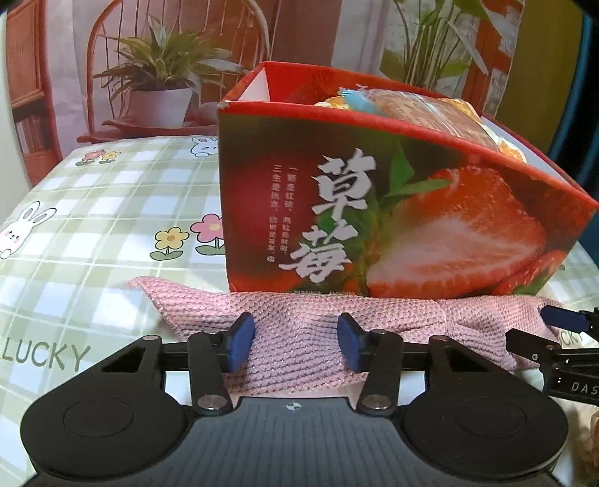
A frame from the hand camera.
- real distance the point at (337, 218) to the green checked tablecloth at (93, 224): 22cm
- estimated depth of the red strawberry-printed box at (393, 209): 13cm
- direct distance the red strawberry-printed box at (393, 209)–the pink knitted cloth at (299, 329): 8cm
